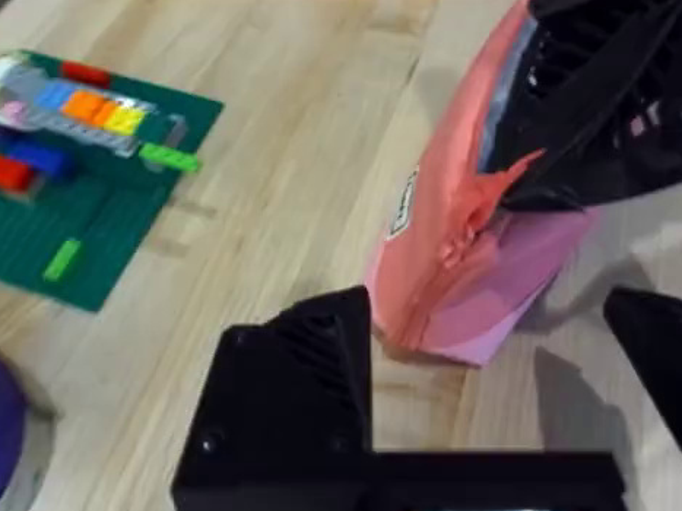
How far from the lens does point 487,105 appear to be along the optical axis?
206mm

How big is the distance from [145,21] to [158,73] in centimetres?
5.8

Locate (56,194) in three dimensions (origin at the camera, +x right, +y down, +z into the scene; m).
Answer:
(-0.172, -0.037, 0.333)

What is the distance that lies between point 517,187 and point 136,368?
215mm

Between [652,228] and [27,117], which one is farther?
[652,228]

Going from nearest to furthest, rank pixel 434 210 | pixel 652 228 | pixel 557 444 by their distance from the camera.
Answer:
1. pixel 434 210
2. pixel 557 444
3. pixel 652 228

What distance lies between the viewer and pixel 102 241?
319 mm

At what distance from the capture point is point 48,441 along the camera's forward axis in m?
0.26

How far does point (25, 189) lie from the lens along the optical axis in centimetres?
32.3

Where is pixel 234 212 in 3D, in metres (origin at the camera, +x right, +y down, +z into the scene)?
(-0.065, -0.026, 0.329)

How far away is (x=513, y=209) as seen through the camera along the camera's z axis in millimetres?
182

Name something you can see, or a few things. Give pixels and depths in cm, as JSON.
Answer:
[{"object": "bag", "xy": [468, 246], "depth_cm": 20.5}]

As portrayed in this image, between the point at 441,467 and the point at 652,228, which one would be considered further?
the point at 652,228

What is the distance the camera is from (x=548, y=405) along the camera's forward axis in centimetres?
26.7

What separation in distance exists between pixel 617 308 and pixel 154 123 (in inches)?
9.47

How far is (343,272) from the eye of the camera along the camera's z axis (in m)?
0.31

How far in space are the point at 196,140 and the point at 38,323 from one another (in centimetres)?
14.4

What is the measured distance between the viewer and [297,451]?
4.82 inches
